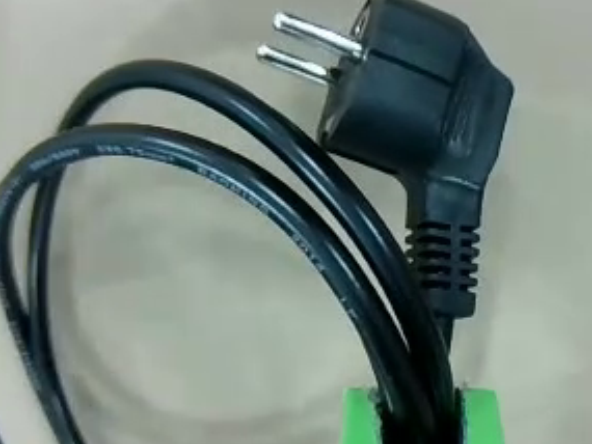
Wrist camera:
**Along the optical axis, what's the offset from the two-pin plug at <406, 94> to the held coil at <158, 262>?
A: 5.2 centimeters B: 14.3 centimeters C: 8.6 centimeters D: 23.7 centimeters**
C

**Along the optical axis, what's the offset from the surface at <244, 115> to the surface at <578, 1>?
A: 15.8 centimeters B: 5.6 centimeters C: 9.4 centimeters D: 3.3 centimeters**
D

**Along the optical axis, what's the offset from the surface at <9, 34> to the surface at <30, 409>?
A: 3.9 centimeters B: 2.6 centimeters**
A

